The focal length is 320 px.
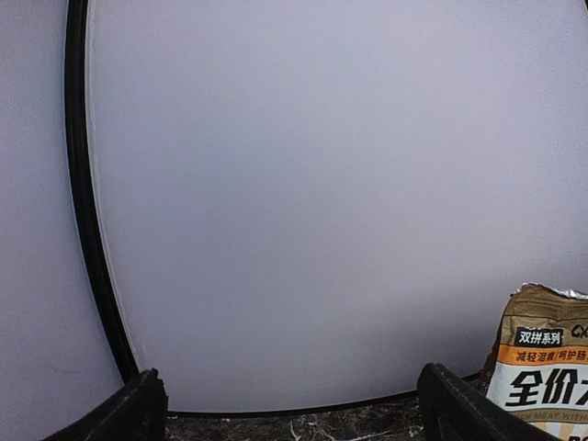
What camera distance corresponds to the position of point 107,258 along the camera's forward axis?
52.0 cm

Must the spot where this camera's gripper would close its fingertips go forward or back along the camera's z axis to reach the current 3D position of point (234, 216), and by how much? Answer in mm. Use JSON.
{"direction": "forward", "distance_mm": 416}

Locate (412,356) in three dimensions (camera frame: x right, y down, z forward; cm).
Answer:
(25.2, 26.6, 55.5)

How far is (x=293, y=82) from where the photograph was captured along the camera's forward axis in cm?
47.2

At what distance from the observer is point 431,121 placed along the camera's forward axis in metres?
0.484

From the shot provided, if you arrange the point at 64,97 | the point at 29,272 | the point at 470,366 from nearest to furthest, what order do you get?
the point at 29,272 < the point at 64,97 < the point at 470,366

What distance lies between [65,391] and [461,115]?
0.809 metres

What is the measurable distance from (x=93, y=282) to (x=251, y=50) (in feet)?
1.617

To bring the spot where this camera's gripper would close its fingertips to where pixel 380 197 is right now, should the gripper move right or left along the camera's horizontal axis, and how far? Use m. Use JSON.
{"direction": "right", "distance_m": 0.153}

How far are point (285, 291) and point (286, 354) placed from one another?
4.99 inches

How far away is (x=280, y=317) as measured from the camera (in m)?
0.538

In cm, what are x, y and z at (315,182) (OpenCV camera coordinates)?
(4.7, -6.3, 50.0)

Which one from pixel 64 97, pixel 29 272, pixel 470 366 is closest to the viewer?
pixel 29 272

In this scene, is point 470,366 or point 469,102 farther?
point 470,366

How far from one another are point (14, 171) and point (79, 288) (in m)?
0.236

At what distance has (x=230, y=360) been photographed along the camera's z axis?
0.551 metres

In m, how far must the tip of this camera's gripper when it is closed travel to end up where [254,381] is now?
0.535

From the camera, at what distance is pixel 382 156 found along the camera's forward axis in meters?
0.494

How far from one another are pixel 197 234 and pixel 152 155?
0.156 m

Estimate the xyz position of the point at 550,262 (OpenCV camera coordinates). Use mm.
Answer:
(598, 91, 535)

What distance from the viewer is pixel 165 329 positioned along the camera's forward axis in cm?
54.3

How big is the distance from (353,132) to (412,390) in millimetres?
526

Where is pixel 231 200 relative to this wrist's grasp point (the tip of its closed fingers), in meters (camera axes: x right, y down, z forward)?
(-0.090, -0.088, 0.412)

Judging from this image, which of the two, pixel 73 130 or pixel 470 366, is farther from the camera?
pixel 470 366

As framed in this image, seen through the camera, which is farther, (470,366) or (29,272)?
(470,366)

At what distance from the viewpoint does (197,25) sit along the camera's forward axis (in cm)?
44.7

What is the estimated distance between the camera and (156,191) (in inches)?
19.70
